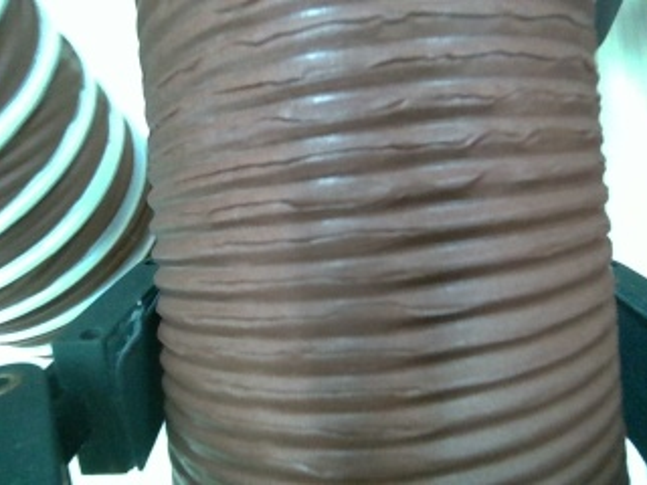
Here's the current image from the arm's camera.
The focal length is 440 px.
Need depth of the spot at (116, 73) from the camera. I'd estimate 10.8 in.
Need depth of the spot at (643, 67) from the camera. I'd estimate 8.5 in.
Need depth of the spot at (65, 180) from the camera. I'd estimate 4.3 in.
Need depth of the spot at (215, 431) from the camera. I'd estimate 2.4 in.
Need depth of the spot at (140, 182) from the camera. I'd estimate 5.4 in.
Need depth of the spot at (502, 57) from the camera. I'd estimate 2.0 in.
